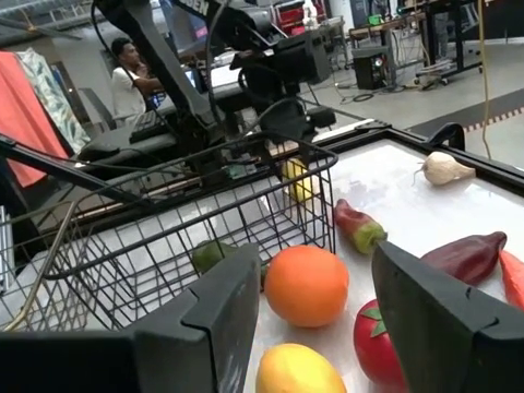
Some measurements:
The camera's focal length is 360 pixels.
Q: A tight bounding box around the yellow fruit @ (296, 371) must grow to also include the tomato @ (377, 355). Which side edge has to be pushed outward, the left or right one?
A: Right.
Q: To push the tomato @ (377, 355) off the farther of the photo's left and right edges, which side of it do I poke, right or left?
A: Right.
